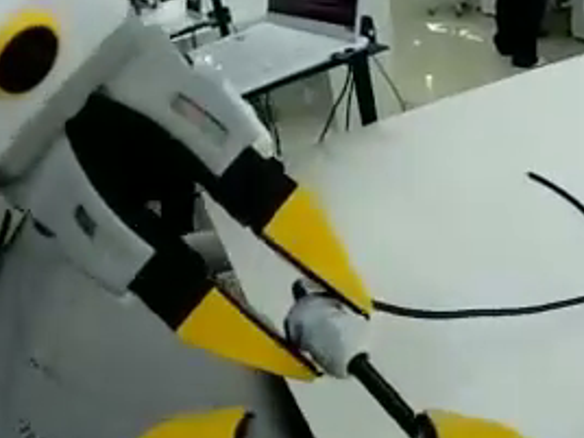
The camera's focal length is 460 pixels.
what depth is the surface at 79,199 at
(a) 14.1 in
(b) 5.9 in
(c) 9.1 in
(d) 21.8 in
(b) 5.9 in
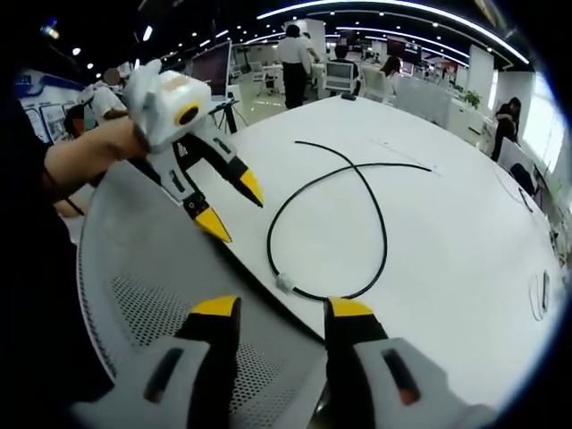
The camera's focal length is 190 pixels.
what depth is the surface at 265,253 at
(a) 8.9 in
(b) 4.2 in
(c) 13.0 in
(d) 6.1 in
(c) 13.0 in
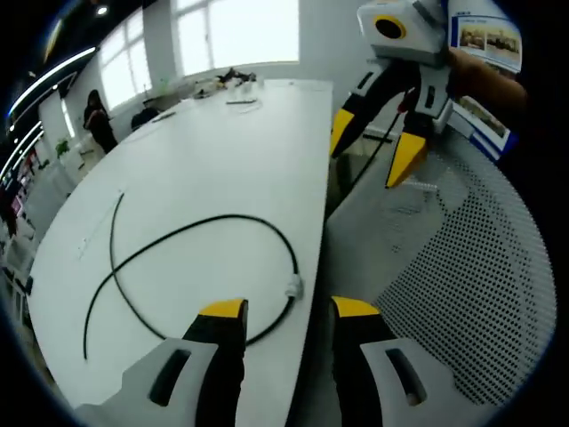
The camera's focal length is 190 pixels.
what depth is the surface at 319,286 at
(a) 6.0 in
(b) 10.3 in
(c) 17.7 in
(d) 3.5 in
(b) 10.3 in
